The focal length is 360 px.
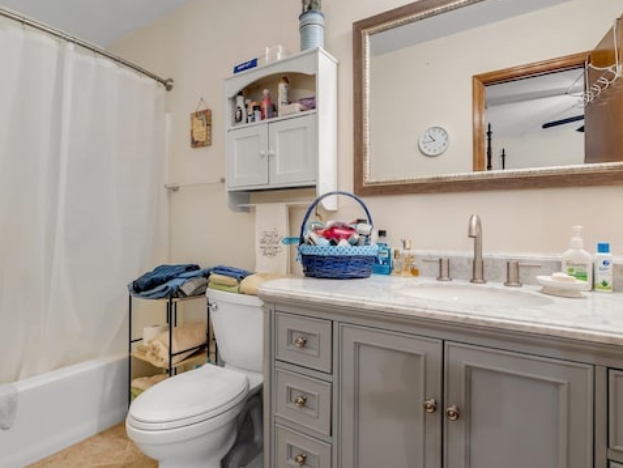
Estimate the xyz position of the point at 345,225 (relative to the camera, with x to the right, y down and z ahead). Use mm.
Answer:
(125, -33, 1388)

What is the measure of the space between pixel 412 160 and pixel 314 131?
42 cm

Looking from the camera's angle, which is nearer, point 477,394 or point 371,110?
point 477,394

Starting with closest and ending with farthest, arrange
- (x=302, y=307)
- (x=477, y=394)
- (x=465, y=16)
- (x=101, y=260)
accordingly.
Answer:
(x=477, y=394), (x=302, y=307), (x=465, y=16), (x=101, y=260)

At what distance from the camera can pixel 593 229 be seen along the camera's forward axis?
1189 mm

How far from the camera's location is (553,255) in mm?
1223

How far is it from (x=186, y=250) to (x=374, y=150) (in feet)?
4.34

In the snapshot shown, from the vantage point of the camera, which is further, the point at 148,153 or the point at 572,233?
the point at 148,153

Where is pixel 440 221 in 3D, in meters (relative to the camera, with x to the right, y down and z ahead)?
(0.49, -0.05, 1.43)

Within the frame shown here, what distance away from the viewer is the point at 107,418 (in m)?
1.83

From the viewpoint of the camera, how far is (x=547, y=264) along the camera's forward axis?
121 centimetres

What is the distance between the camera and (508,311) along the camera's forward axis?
815mm

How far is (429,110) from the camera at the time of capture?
143cm

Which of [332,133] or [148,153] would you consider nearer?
[332,133]

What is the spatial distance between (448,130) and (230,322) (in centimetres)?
118

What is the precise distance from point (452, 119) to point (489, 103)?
126mm

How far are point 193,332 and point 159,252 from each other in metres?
0.63

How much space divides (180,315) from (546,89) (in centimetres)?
213

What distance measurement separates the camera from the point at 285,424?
110cm

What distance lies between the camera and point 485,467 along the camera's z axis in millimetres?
816

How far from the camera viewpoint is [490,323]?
30.9 inches

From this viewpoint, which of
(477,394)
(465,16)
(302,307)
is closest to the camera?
(477,394)

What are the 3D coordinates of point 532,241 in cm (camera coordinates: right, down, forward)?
(74, 2, 127)
